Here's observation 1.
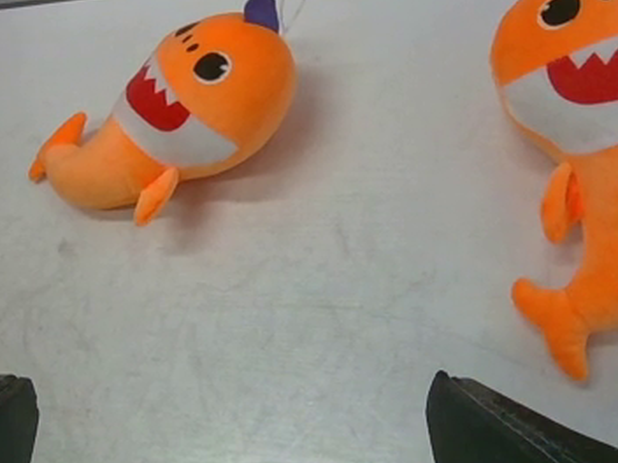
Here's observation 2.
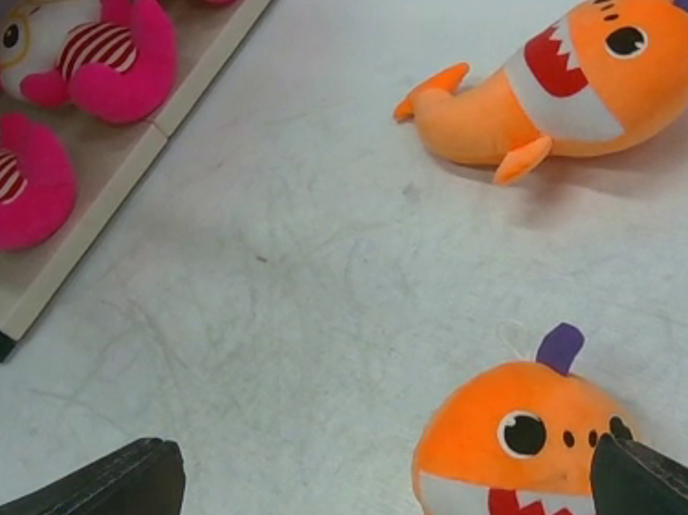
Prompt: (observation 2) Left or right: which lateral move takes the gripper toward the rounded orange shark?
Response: Right.

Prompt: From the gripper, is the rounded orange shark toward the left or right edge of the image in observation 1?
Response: Left.

